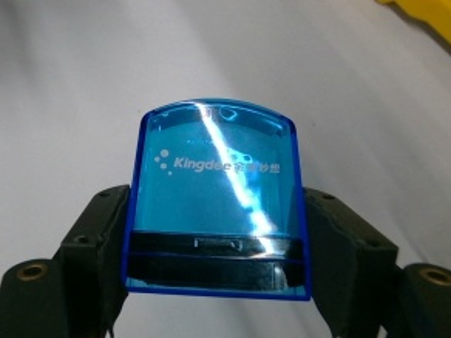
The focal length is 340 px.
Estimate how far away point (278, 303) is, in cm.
15.8
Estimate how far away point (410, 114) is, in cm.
18.3
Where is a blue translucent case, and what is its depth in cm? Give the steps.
Position in the image: (217, 243)
Opposite edges: (215, 295), (225, 101)
Apparent size = sqrt((225 - 215)^2 + (295 - 101)^2) = 194 px
True size: about 5.1 cm
Depth = focal length * true size / apparent size = 340 * 5.1 / 194 = 8.9 cm
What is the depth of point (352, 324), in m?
0.070
